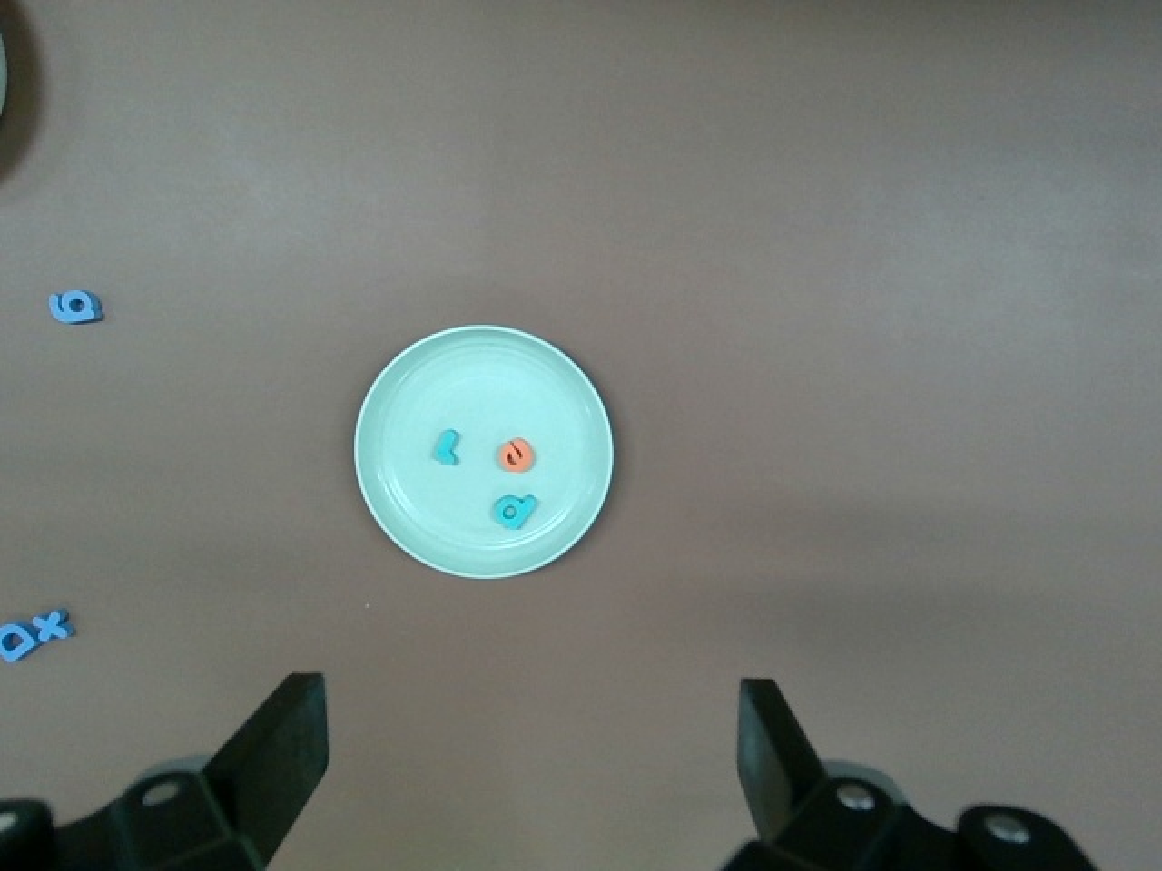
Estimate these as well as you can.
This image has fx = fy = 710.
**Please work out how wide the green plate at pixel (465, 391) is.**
Looks like 0.198 meters.

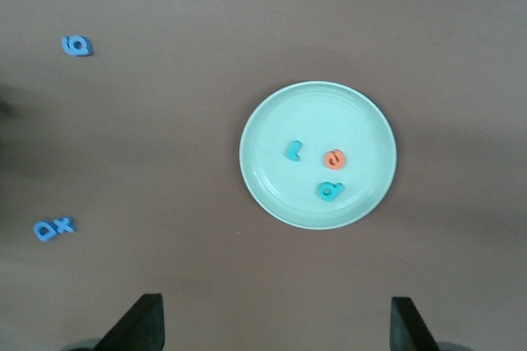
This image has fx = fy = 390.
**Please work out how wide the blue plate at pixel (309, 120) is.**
Looks like 0.197 meters.

